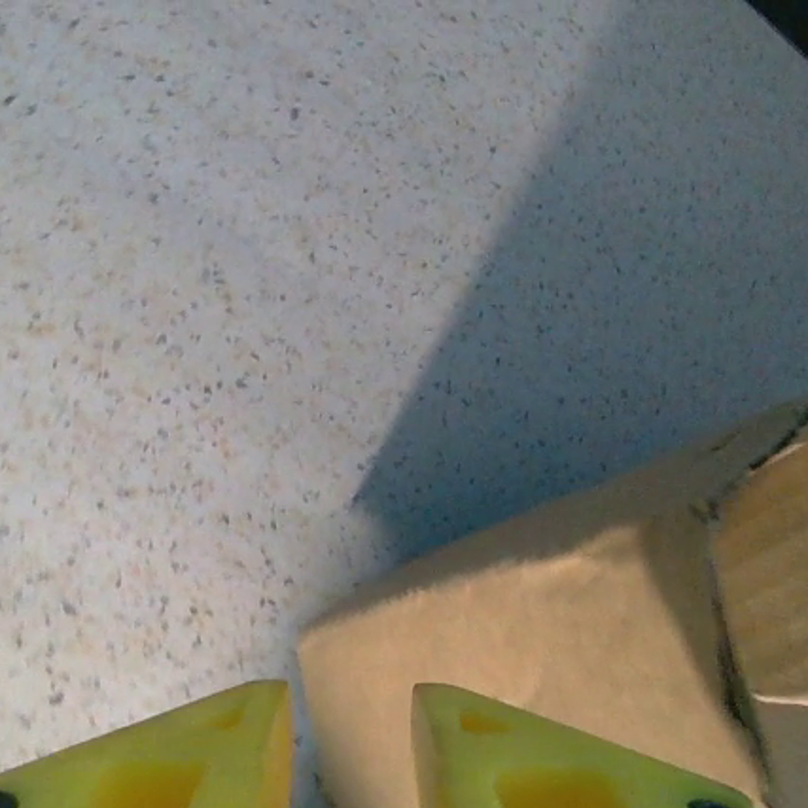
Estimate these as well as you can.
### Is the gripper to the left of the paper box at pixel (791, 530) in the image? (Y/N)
Y

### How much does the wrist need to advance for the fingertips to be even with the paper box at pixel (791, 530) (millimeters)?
Approximately 45mm.

